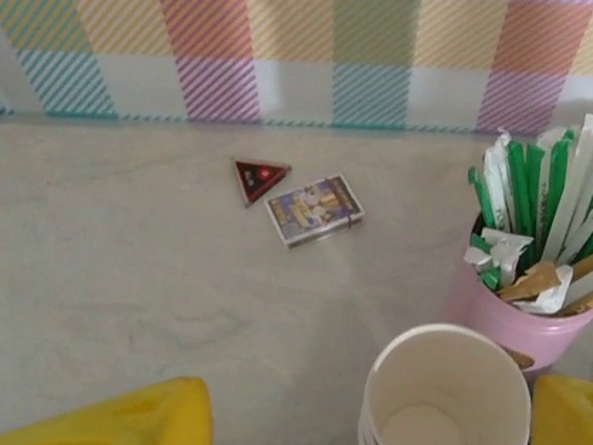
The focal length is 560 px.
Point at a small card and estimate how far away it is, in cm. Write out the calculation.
Location: (306, 213)
Edge pixels: (276, 225), (354, 196)
Apparent size = sqrt((354 - 276)^2 + (225 - 196)^2) = 83 px
Physical size ≈ 8.4 cm
Depth = focal length * physical size / apparent size = 560 * 8.4 / 83 = 56.7 cm
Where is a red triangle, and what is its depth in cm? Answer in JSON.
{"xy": [258, 175], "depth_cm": 60.4}
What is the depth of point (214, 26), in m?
0.579
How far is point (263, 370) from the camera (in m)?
0.478
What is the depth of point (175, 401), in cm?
8.0
